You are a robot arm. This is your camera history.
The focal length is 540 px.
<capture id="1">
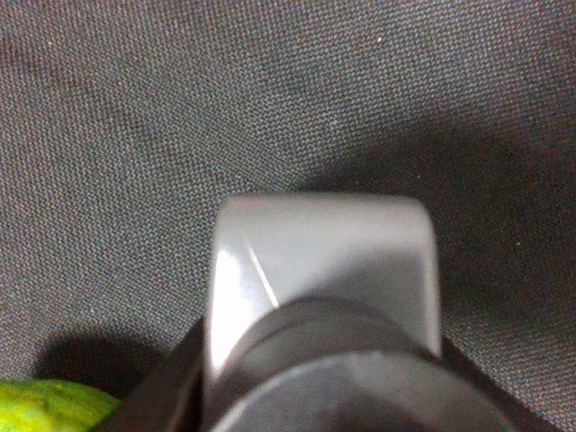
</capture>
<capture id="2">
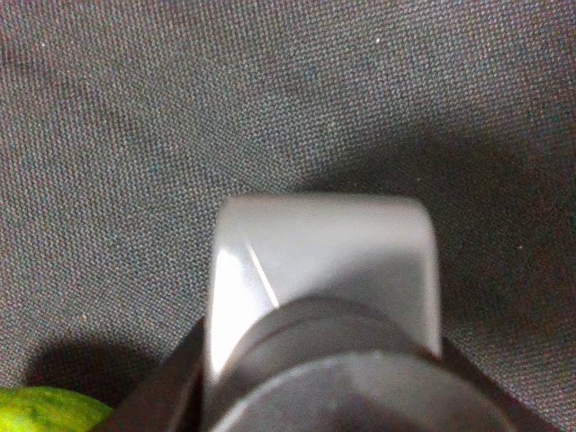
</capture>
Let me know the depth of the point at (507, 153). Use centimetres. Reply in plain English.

The depth is 18.7 cm.

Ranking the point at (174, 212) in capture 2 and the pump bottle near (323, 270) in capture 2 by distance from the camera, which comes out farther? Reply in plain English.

My answer is the point at (174, 212) in capture 2.

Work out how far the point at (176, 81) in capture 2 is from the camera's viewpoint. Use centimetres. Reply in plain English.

It's 19.6 cm away.

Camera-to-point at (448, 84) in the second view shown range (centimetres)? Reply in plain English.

19.0 cm, roughly.

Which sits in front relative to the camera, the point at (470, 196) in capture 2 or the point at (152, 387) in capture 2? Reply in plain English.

Looks like the point at (152, 387) in capture 2.

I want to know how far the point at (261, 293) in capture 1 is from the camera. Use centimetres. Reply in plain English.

Close to 8.8 cm.

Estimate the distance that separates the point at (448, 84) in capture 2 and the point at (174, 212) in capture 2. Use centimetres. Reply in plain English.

That's roughly 10.6 cm.

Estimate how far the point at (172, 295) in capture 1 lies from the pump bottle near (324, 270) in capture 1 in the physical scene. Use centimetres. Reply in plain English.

They're about 12.1 cm apart.

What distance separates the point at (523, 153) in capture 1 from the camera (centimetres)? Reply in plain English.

19.0 cm.

